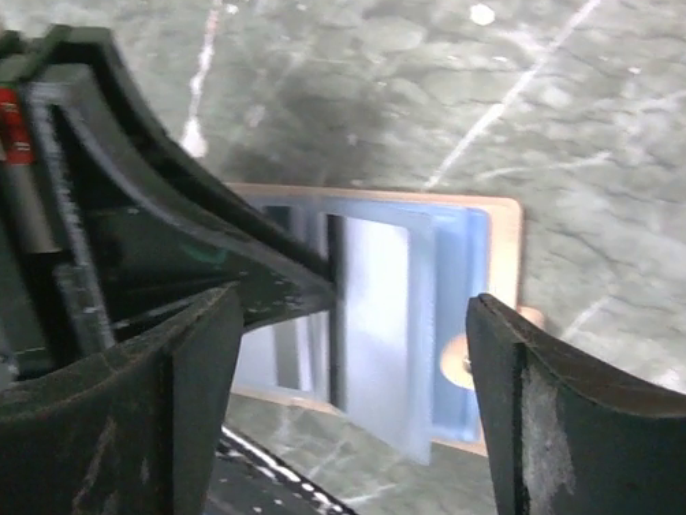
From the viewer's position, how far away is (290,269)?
19.6 centimetres

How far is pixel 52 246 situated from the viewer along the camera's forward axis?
151 mm

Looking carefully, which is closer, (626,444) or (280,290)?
(626,444)

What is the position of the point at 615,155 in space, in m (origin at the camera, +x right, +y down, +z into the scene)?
(0.092, -0.035, 0.175)

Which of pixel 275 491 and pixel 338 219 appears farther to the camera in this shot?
pixel 275 491

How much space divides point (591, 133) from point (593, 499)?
14.4cm

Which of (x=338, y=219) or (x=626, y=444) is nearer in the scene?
(x=626, y=444)

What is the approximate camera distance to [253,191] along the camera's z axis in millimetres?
248

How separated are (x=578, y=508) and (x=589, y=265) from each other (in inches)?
5.25

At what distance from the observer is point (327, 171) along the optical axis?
8.99 inches

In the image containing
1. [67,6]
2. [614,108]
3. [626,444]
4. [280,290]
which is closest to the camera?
[626,444]

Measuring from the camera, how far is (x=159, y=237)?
170 mm

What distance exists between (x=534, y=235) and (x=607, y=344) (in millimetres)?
47

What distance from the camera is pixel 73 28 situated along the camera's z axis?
0.166m

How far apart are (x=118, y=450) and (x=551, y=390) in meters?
0.065

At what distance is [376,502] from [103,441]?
0.202 meters

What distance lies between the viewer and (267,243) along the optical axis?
0.206 m

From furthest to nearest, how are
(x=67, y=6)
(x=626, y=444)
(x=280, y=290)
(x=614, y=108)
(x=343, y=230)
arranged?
(x=67, y=6)
(x=343, y=230)
(x=280, y=290)
(x=614, y=108)
(x=626, y=444)

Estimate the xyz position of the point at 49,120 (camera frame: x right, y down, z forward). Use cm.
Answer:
(-7.0, -3.3, 13.1)

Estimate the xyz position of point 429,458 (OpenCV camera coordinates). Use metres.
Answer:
(0.038, 0.087, 0.234)

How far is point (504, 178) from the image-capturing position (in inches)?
7.63

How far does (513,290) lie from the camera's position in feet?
0.654

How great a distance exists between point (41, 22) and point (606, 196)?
29.7cm
